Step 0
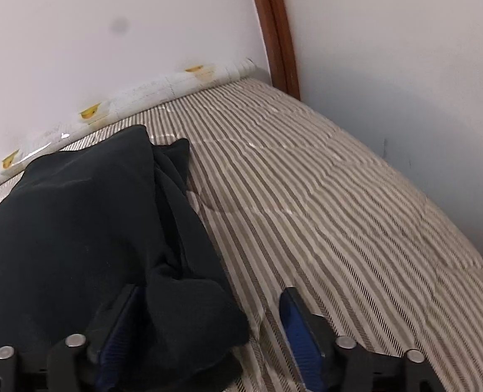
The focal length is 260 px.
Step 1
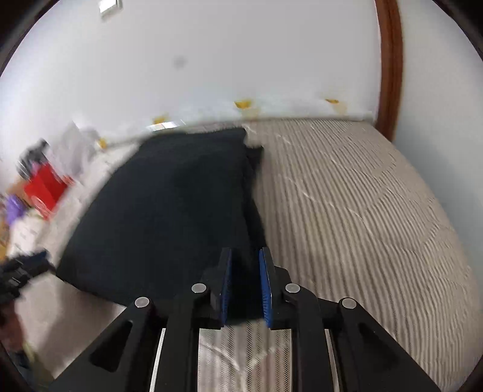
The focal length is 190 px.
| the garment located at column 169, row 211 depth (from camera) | 19.0 cm |
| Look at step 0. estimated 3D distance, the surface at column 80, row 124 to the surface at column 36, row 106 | 14.9 cm |
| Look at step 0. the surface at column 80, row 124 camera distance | 50.2 cm |
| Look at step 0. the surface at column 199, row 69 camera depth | 55.4 cm |
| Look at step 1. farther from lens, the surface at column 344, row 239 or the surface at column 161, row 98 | the surface at column 161, row 98 |
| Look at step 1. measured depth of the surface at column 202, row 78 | 45.0 cm |
